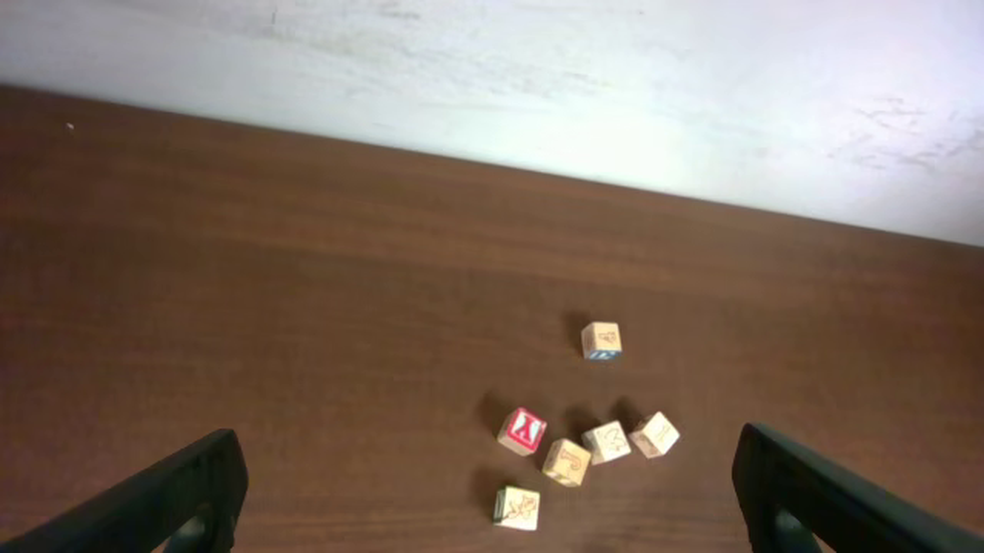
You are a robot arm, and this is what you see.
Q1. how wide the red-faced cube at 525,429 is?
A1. The red-faced cube at 525,429: about 36 mm.

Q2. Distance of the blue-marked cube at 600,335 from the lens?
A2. I'd say 514 mm.

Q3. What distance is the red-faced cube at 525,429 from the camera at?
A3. It's 450 mm away.

